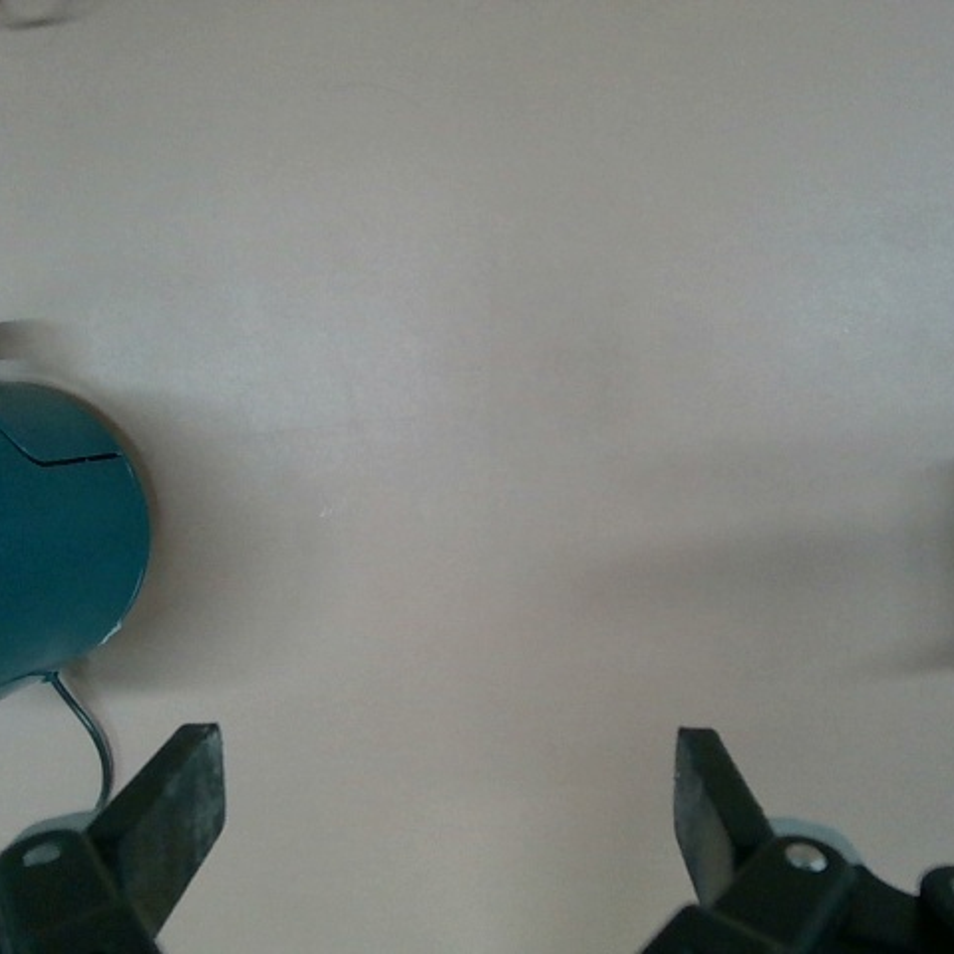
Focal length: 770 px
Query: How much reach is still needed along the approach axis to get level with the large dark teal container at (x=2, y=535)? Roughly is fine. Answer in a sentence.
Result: Counting only the direction the gripper points, the large dark teal container at (x=2, y=535) is ahead of the jaw tips by 0.28 metres.
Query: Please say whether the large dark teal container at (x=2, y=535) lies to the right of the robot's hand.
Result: no
